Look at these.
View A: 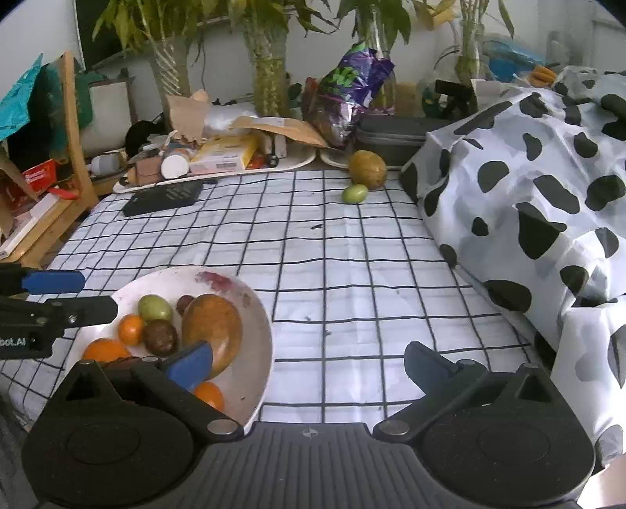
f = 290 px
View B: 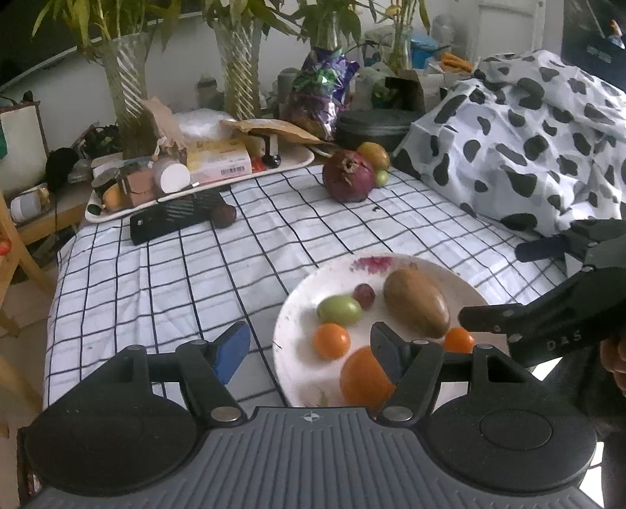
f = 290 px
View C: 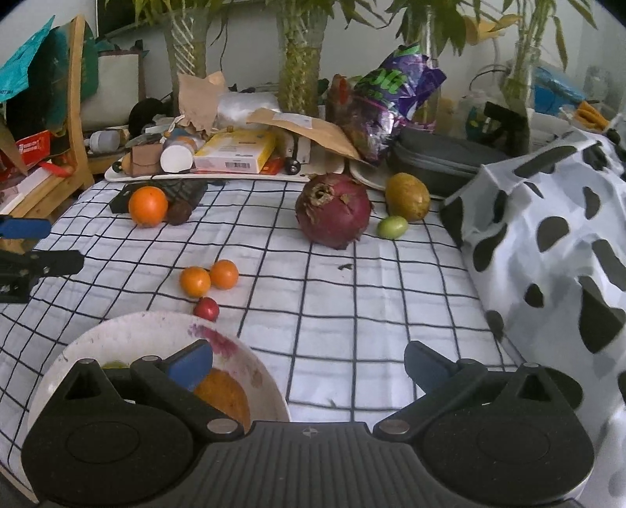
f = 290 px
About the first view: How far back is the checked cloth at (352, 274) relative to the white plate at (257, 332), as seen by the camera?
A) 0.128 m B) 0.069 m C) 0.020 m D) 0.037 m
B) 0.069 m
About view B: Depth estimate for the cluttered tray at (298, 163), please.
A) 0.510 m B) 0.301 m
A) 0.510 m
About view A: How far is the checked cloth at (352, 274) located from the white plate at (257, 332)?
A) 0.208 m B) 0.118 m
B) 0.118 m
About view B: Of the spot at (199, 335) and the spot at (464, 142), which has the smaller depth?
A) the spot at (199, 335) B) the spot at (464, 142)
A) the spot at (199, 335)
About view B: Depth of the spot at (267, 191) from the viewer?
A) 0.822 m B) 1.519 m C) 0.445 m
C) 0.445 m
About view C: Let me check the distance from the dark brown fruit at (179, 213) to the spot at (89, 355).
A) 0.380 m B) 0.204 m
B) 0.204 m
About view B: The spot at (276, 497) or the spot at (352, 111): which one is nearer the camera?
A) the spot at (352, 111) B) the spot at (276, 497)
B) the spot at (276, 497)
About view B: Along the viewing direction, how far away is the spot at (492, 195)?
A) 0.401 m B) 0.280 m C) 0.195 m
A) 0.401 m
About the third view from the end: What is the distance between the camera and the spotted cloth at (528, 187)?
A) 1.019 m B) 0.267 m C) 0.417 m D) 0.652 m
B) 0.267 m
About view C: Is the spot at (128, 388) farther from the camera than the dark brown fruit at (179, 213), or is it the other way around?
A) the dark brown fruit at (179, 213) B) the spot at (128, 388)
A) the dark brown fruit at (179, 213)
